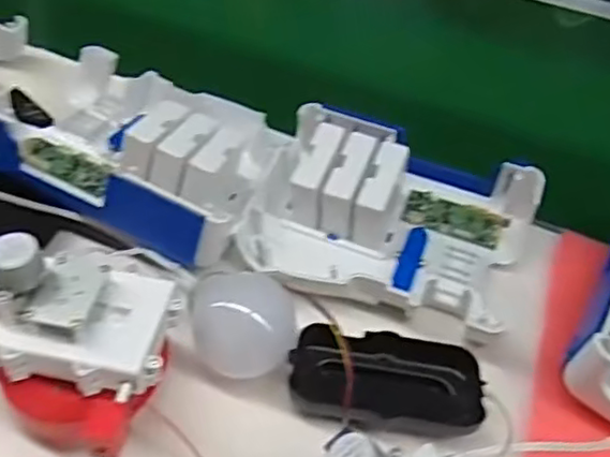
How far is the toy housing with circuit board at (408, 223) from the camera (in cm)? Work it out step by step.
Edge pixels: (260, 180), (519, 258)
True size ≈ 18.8 cm
Size in the image = √((519 - 260)² + (258 - 180)²) = 270 px
Focal length ≈ 690 px
Depth = focal length × true size / size in the image = 690 × 18.8 / 270 = 48.0 cm
